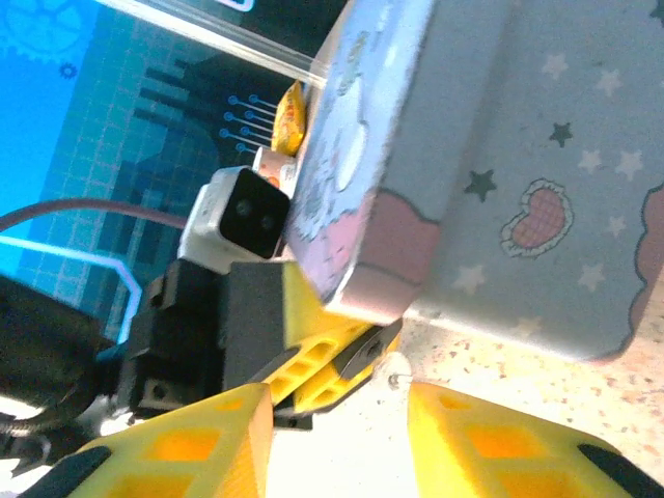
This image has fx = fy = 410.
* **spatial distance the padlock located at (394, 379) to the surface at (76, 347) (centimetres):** 16.5
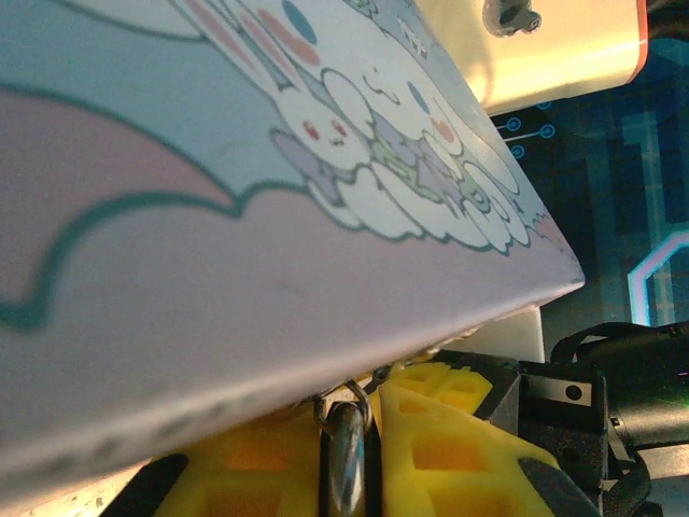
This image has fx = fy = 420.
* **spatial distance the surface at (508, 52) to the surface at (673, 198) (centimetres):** 31.1
